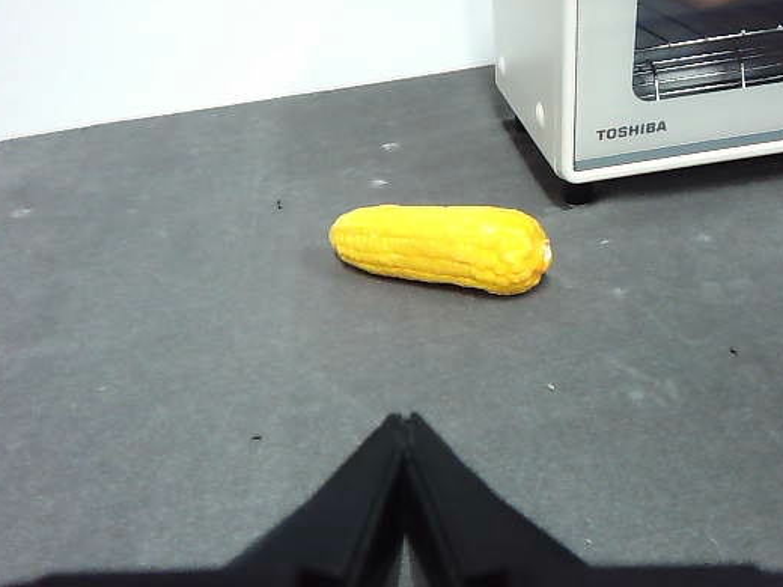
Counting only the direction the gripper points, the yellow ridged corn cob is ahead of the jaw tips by 0.232 m.
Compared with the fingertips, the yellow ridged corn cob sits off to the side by 0.035 m right.
